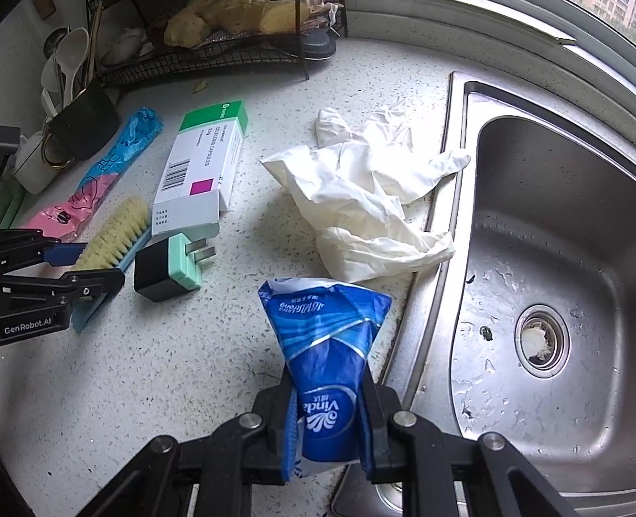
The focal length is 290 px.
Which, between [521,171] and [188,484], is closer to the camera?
[188,484]

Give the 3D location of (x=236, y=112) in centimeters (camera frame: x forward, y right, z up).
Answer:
(21.9, -6.9, 12.5)

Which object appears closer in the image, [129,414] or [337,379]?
[337,379]

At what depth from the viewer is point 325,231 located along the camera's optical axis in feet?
0.507

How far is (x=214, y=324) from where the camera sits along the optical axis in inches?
6.58

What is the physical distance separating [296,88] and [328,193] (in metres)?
0.195

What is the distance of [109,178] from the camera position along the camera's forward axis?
0.235 metres

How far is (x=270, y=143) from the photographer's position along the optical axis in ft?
0.760

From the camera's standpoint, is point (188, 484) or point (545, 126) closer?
point (188, 484)

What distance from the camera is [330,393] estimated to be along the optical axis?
3.39 inches

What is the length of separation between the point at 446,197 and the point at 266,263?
127mm

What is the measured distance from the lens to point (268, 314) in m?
0.111

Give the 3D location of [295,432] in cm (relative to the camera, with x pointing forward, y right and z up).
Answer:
(7.6, -0.7, -5.2)

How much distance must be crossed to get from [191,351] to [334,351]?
0.110m

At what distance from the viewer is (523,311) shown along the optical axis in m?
0.335

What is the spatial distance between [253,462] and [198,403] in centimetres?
10.9

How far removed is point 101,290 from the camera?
0.162 meters

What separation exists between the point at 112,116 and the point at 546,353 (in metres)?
0.691

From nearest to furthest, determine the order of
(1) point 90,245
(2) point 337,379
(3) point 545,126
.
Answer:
(2) point 337,379
(1) point 90,245
(3) point 545,126

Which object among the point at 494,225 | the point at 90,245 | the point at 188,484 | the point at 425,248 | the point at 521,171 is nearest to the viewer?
the point at 188,484

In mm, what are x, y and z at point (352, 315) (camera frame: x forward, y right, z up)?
(103, 13, -20)

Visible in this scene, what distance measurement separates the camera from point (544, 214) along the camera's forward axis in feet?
1.077

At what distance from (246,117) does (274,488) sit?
0.286 metres
